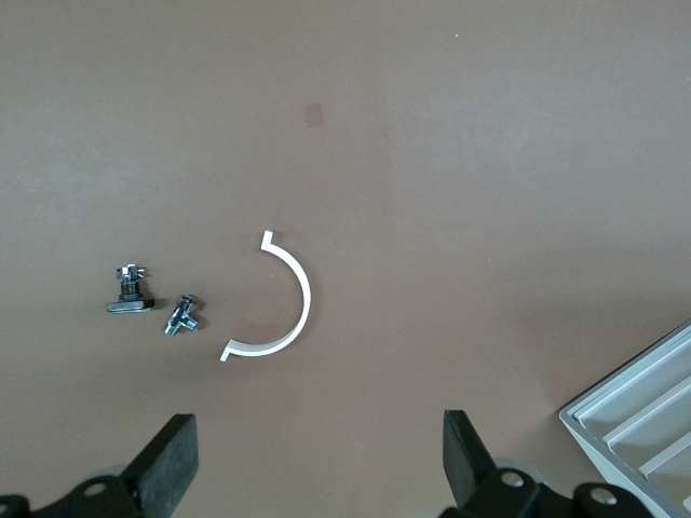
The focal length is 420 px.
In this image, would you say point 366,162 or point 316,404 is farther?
point 316,404

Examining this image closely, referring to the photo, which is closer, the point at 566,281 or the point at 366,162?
the point at 366,162

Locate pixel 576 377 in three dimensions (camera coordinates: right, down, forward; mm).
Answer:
(342, 171, 626)

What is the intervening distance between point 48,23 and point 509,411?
2.697 feet

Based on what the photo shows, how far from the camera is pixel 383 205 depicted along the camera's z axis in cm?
57.6

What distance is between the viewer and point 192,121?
0.55m

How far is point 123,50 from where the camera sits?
53.2 cm

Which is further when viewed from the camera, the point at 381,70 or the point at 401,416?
the point at 401,416

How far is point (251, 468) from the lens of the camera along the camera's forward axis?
629 millimetres

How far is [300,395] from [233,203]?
0.958 feet

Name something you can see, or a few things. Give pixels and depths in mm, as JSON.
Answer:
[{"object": "white curved strip", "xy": [307, 297], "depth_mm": 583}]

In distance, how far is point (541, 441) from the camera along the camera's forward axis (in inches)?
25.19

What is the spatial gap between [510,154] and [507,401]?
0.36 m

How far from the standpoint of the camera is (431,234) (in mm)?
585

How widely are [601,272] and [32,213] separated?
798mm

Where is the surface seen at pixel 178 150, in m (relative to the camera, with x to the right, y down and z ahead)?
(-0.226, -0.151, 0.554)

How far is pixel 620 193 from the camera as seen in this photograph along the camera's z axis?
585mm

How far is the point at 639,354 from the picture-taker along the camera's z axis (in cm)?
62.3
